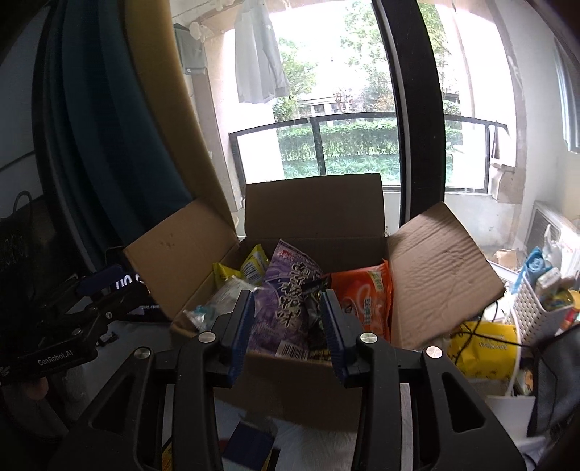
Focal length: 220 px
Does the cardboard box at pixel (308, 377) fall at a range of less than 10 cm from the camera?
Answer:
No.
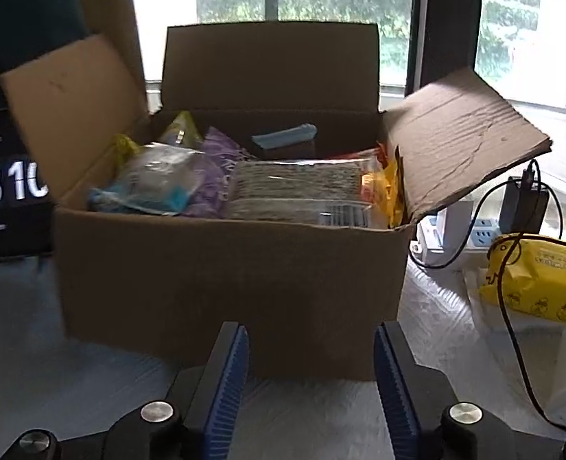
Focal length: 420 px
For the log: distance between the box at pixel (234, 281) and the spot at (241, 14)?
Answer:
Approx. 176.7 cm.
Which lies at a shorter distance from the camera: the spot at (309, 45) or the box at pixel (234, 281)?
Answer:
The box at pixel (234, 281).
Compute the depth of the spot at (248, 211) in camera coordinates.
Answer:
Approx. 32.9 cm.
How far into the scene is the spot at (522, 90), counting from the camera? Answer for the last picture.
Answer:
Approx. 178.0 cm.
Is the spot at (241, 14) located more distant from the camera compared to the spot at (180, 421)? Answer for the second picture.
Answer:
Yes.
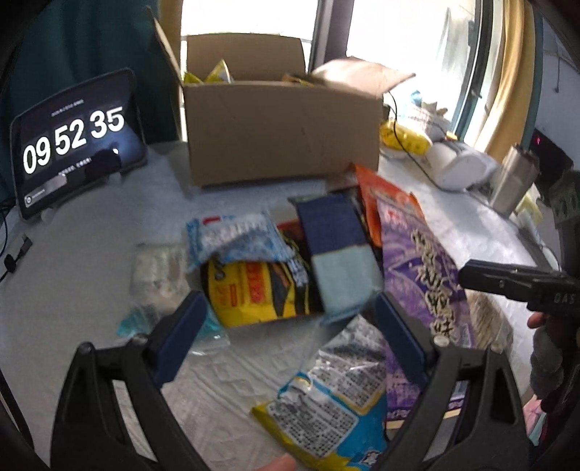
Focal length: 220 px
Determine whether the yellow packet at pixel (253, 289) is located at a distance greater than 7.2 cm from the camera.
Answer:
Yes.
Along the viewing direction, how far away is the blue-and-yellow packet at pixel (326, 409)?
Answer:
Approx. 9.6 cm.
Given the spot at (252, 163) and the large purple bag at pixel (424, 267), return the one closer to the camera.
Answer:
The large purple bag at pixel (424, 267).
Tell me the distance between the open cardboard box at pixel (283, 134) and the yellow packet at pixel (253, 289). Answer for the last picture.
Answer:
Approx. 16.8 cm.
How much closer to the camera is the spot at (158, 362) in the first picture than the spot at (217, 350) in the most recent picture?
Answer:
7.1 cm.
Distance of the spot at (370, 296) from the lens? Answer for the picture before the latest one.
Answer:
Approx. 28.1 cm.
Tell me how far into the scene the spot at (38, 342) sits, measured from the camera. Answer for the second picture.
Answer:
Approx. 34.9 cm.
